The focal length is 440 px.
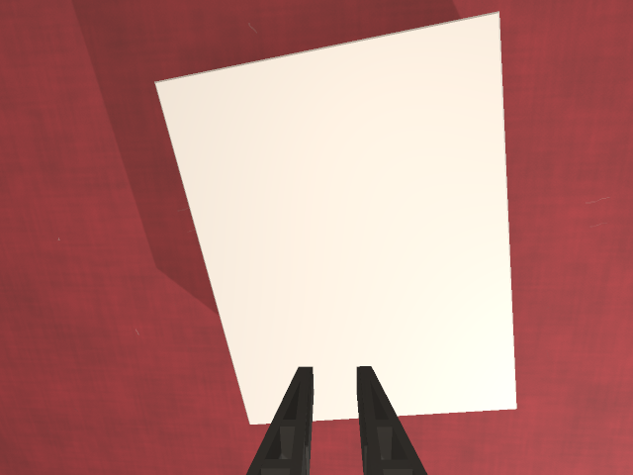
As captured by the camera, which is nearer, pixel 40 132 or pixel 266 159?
pixel 266 159

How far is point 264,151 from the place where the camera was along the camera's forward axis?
0.225m

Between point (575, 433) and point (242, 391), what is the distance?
264 mm

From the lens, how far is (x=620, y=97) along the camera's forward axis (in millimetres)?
264

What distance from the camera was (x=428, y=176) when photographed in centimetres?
21.9

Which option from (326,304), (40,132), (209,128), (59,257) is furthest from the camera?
(59,257)

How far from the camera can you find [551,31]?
0.257 m

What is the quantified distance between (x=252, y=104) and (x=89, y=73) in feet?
0.496

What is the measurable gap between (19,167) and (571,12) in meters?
0.380

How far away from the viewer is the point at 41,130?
31.4 centimetres

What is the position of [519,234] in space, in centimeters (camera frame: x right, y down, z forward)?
(13.7, -0.2, 29.9)

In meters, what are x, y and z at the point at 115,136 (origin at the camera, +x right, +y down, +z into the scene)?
(-0.141, -0.071, 0.309)

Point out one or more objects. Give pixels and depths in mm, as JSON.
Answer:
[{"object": "box", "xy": [357, 218], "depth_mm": 231}]

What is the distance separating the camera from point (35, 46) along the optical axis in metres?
0.295

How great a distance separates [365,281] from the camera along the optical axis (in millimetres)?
242

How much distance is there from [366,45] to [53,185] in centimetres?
25.6

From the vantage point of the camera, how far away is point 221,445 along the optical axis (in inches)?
15.49

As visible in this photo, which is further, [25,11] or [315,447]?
[315,447]
